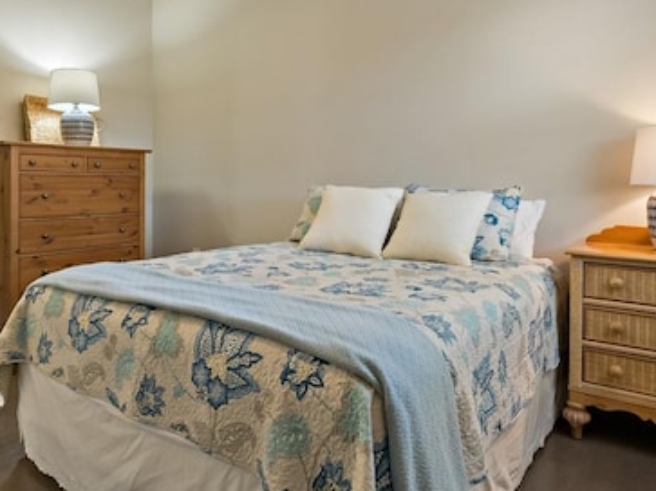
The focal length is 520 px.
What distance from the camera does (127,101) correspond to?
4007 millimetres

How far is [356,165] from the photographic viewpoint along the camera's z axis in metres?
3.29

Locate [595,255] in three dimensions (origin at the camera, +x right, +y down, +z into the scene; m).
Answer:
(1.07, 0.03, 2.26)

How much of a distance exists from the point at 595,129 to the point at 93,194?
291cm

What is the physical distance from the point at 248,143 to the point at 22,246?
168 centimetres

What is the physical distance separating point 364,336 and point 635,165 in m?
1.75

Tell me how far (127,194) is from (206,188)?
0.69 m

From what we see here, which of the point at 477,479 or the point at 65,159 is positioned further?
the point at 65,159

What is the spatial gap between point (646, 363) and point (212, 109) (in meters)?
3.10

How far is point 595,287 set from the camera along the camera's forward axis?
2.30 meters

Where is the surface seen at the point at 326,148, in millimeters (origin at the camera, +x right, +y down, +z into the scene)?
(-27, -648, 3395)

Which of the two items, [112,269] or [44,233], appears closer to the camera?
[112,269]

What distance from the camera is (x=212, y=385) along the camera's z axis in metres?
1.28

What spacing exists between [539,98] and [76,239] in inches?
111

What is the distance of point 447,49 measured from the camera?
2926 millimetres

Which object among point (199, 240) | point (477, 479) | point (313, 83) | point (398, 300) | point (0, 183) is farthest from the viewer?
point (199, 240)

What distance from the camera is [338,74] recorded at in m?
3.30

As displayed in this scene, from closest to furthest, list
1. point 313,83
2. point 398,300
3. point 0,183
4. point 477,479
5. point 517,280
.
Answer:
1. point 477,479
2. point 398,300
3. point 517,280
4. point 0,183
5. point 313,83

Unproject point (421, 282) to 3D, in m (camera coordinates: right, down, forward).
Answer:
(0.32, 0.12, 1.92)

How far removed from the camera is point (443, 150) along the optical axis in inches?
118

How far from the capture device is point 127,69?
398 cm

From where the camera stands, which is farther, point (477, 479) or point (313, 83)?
point (313, 83)

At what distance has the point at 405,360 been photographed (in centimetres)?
116
